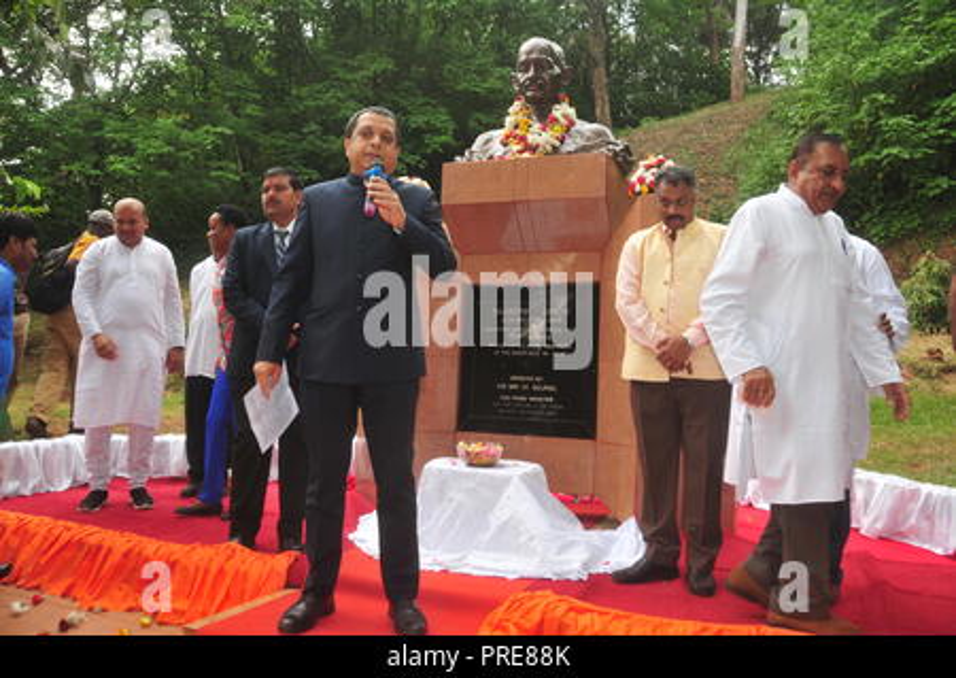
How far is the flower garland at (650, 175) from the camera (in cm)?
491.8
